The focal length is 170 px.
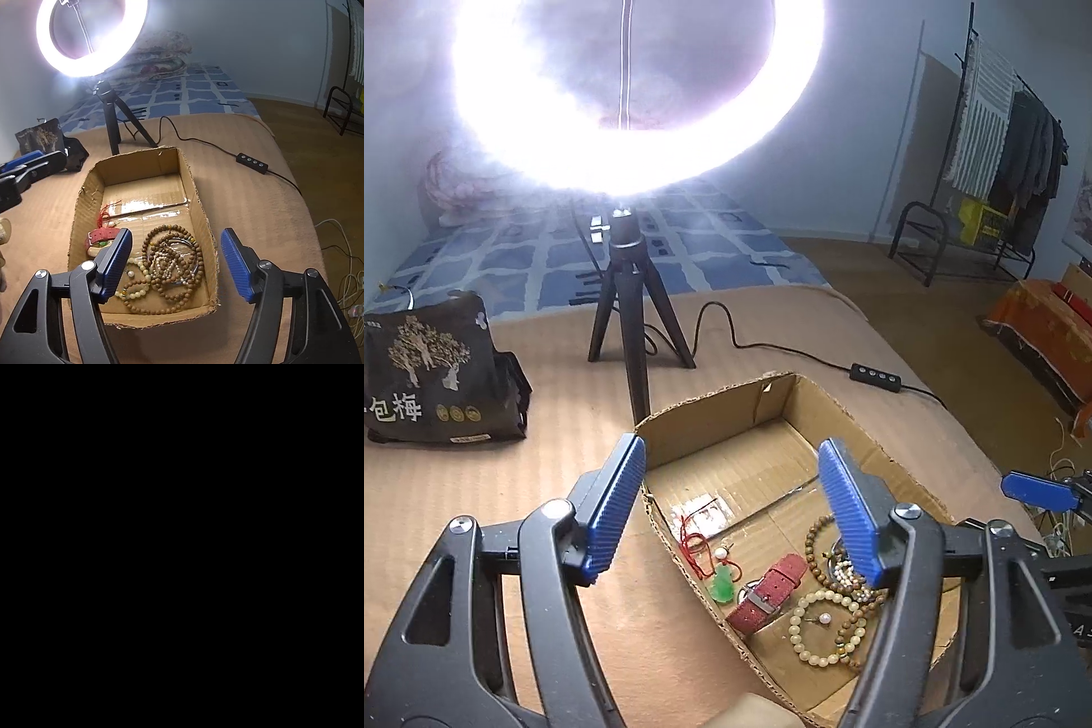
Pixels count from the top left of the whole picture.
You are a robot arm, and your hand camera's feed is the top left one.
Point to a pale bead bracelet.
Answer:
(135, 294)

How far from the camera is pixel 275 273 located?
6.6 cm

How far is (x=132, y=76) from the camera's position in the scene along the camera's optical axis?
0.899 m

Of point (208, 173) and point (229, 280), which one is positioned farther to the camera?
point (208, 173)

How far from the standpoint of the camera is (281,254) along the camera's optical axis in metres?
0.210

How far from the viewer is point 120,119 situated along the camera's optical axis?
56.8 centimetres

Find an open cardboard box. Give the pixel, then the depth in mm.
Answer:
[203,213], 202 mm

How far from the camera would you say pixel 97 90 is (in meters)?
0.282

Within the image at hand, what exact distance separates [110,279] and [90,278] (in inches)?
0.42

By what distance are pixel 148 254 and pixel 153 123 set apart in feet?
1.249

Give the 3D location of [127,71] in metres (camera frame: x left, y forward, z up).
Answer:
(0.328, 0.869, 0.689)

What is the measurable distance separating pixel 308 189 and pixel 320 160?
1.011 feet

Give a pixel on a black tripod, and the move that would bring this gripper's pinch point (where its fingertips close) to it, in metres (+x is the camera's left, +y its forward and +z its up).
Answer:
(113,123), offset (0.135, 0.188, 0.159)

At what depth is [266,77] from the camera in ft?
4.109

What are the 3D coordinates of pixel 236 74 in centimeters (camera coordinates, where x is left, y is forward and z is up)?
(-50.0, 127.7, 96.6)

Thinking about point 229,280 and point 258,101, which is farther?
point 258,101

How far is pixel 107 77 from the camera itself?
2.874 ft

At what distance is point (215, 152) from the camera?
0.375 meters

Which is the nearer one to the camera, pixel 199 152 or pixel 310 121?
pixel 199 152

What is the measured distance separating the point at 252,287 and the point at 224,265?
0.541ft

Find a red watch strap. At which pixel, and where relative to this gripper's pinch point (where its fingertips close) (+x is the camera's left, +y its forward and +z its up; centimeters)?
[102, 235], offset (9.7, 6.4, -2.7)

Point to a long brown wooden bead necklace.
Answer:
(177, 261)
